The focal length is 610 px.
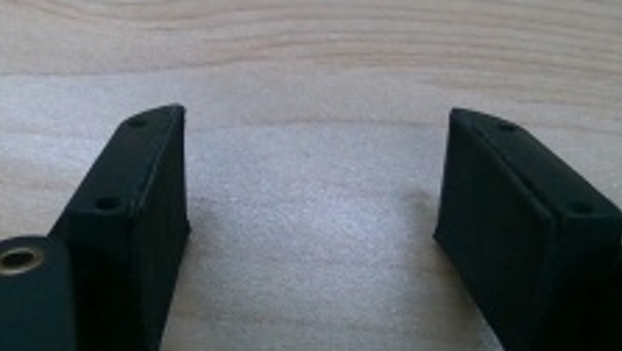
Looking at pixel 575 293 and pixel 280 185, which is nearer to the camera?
pixel 575 293

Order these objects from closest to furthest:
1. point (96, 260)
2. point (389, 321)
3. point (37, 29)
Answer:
point (96, 260) → point (389, 321) → point (37, 29)

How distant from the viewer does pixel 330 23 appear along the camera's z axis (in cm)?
13.4

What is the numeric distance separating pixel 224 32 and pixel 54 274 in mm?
82

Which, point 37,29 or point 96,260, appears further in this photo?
point 37,29

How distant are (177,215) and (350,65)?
0.06m

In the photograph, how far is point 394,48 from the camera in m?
0.13

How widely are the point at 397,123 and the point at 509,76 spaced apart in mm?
28

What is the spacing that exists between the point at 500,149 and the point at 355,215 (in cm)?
3.8

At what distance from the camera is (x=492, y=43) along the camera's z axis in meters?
0.14

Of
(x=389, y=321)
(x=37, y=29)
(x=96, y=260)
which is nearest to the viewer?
(x=96, y=260)

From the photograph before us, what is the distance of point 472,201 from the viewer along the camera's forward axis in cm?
8.7

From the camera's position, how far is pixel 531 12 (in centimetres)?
13.9

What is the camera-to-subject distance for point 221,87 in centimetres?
12.5

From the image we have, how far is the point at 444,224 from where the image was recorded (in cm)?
11.1

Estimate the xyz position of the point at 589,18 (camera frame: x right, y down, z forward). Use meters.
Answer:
(0.063, -0.036, 0.140)

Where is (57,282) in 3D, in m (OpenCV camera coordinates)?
(-0.025, 0.011, 0.060)

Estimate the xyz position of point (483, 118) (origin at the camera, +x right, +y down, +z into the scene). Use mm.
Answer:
(26, -9, 92)

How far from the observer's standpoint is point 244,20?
0.13 meters

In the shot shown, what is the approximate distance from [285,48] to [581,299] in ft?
0.26

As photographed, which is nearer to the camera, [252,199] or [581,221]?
[581,221]

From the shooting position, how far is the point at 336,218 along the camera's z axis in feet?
0.38

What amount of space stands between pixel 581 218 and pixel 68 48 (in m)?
0.11
